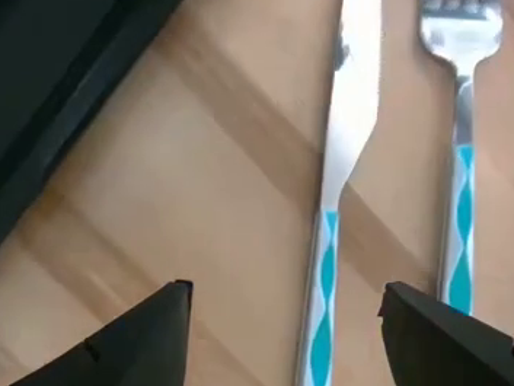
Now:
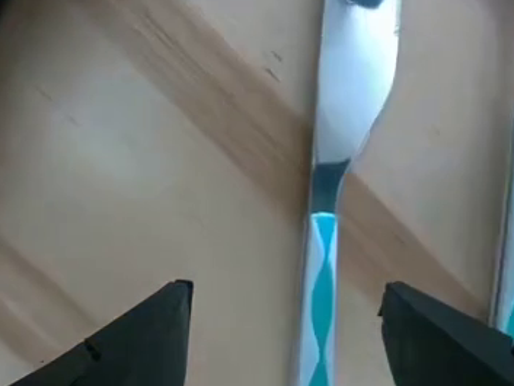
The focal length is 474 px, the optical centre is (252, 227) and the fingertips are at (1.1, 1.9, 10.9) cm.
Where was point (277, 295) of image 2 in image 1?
[295, 266]
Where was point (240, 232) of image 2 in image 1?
[270, 222]
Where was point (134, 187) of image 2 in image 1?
[196, 190]
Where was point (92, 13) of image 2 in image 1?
[179, 73]
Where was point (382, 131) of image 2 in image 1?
[367, 155]
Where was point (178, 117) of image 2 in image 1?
[230, 142]
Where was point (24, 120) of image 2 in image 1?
[124, 144]
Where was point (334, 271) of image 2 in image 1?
[335, 250]
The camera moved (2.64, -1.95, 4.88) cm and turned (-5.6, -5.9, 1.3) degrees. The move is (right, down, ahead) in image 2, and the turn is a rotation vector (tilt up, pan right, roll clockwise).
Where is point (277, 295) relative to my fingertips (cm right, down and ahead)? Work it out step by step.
Match in image 1: (295, 266)
Lens distortion: small
Without the rotation = (295, 266) rotated by (5.6, 5.9, -1.3) degrees = (345, 218)
Shift in y = 218 - 295 = -77 px
Pixels from centre = 218 - 227 = -9 px
Depth = (focal length * move down - pixels from centre * move ahead) / shift = (474 * (-1.95) - (-9) * 4.88) / (-77) = (-924.3 - (-43.92)) / (-77) = -880.38 / (-77) = 11.4 cm
Right of the camera = (x - centre x) * depth / focal length = (277 - 252) * 11.4 / 474 = 0.6 cm
Down from the camera = (y - centre y) * depth / focal length = (295 - 227) * 11.4 / 474 = 1.6 cm
From the fingertips = (right, down, depth) - fingertips = (0.6, 1.6, 11.4) - (1.1, 1.9, 10.9) = (-0.5, -0.3, 0.5) cm
Would the fingertips close on that exact spot? maybe
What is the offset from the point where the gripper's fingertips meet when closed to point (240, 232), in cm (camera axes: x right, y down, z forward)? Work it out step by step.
Match in image 1: (270, 222)
Lens distortion: small
Without the rotation = (270, 222) rotated by (5.6, 5.9, -1.3) degrees = (319, 174)
Shift in x = 319 - 240 = 79 px
Pixels from centre = 319 - 252 = 67 px
Depth = (focal length * move right - pixels from centre * move ahead) / shift = (474 * 2.64 - 67 * 4.88) / 79 = (1251.36 - 326.96) / 79 = 924.4 / 79 = 11.7 cm
Right of the camera = (x - centre x) * depth / focal length = (240 - 252) * 11.7 / 474 = -0.3 cm
Down from the camera = (y - centre y) * depth / focal length = (232 - 227) * 11.7 / 474 = 0.1 cm
From the fingertips = (right, down, depth) - fingertips = (-0.3, 0.1, 11.7) - (1.1, 1.9, 10.9) = (-1.4, -1.8, 0.8) cm
Would the fingertips close on that exact spot? maybe
